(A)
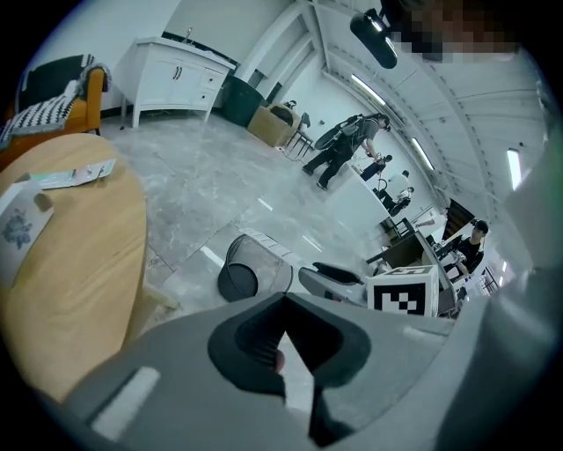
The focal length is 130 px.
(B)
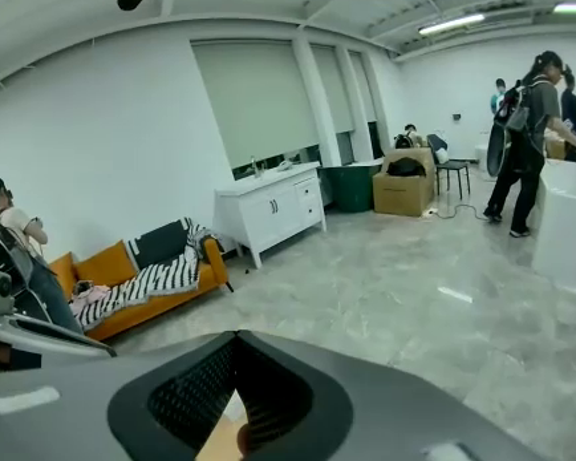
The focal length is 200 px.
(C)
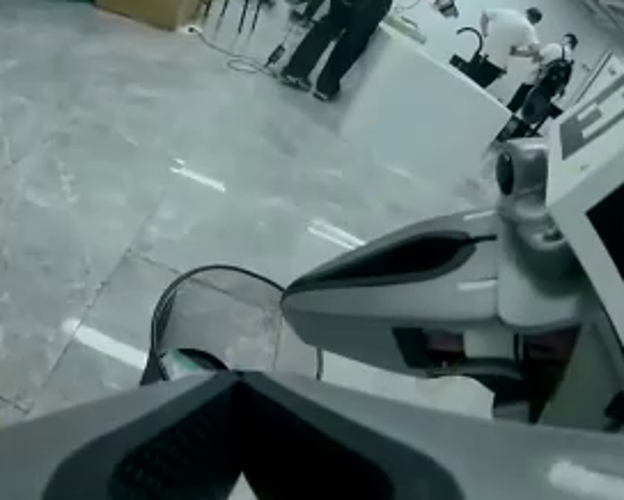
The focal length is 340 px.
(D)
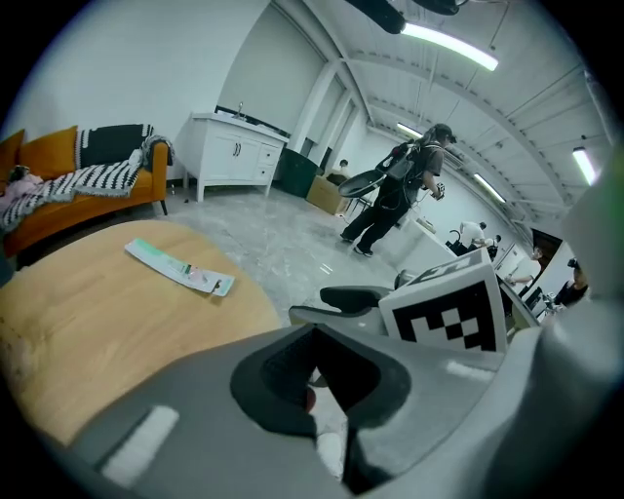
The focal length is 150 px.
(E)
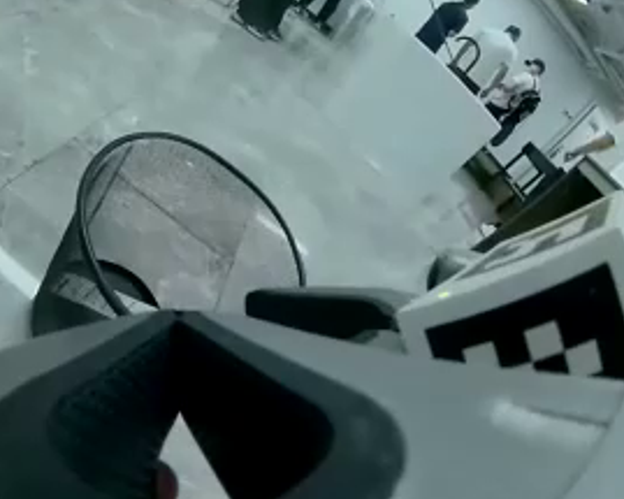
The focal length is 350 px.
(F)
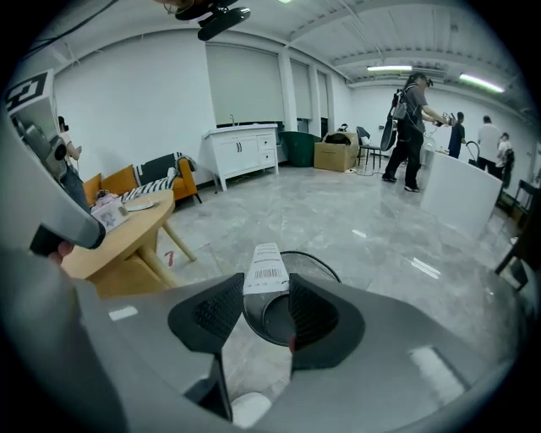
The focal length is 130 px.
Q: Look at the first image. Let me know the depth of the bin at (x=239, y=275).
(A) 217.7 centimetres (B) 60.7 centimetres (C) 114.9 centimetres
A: B
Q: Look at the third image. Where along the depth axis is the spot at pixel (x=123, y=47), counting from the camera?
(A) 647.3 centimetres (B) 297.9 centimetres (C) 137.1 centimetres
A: C
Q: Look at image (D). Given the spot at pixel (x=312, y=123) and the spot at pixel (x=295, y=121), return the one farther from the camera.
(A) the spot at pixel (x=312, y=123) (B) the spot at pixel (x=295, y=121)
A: A
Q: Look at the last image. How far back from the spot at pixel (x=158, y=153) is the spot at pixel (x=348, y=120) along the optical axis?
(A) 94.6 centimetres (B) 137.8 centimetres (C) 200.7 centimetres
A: C
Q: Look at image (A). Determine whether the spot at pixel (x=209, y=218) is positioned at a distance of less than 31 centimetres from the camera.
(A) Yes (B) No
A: B
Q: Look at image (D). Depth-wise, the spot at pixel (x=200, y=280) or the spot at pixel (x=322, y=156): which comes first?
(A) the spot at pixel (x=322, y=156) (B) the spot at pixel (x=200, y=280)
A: B
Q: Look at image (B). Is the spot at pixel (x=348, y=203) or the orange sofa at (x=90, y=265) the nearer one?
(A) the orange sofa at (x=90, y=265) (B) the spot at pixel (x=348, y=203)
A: A
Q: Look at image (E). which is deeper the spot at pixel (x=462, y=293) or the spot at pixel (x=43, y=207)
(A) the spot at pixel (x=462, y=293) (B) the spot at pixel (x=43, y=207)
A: B
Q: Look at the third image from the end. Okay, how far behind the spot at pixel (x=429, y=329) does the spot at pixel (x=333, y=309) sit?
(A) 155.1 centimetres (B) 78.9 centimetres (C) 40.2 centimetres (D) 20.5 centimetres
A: B
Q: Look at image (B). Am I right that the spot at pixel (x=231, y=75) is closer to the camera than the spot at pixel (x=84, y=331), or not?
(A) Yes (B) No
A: B
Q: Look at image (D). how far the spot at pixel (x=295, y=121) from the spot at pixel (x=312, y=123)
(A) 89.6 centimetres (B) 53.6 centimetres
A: B
